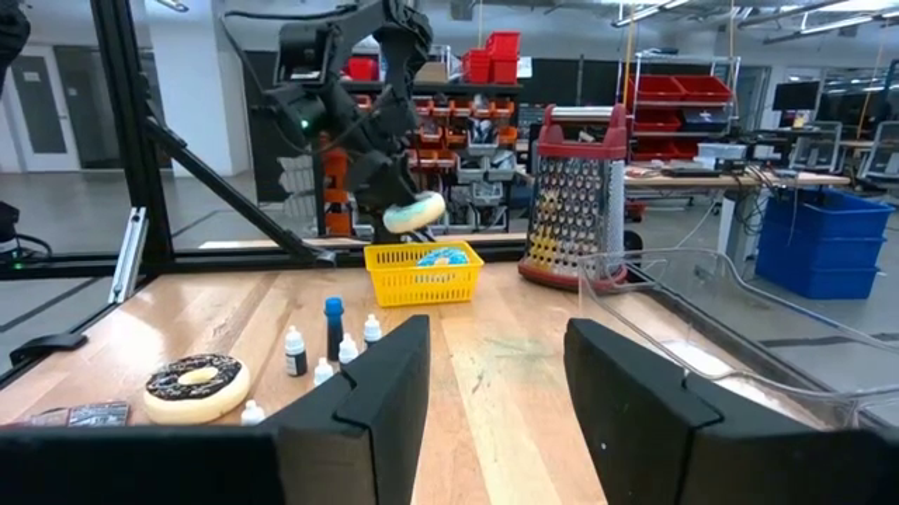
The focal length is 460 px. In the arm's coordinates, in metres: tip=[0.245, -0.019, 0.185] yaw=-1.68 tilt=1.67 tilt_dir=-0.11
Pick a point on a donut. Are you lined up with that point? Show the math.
Donut: pixel (198, 386)
Where the gripper would land if lowered straight down: below the picture
Error right in the picture ≈ -0.218 m
Error up in the picture ≈ 0.233 m
Picture right, in the arm's axes = (cos(yaw), sin(yaw)) = (cos(-1.68), sin(-1.68)) = (-0.109, -0.994)
Picture up, in the arm's axes = (-sin(yaw), cos(yaw)) = (0.994, -0.109)
Move = error right · picture right + error up · picture up = -0.218 · (-0.109, -0.994) + 0.233 · (0.994, -0.109) = (0.255, 0.191) m
Target = tip + move = (0.245, -0.019) + (0.255, 0.191) = (0.500, 0.172) m
Distance to move = √(0.255² + 0.191²) = 0.319 m
Lined up (within 0.02 m)? 0.319 ≥ 0.02, so no
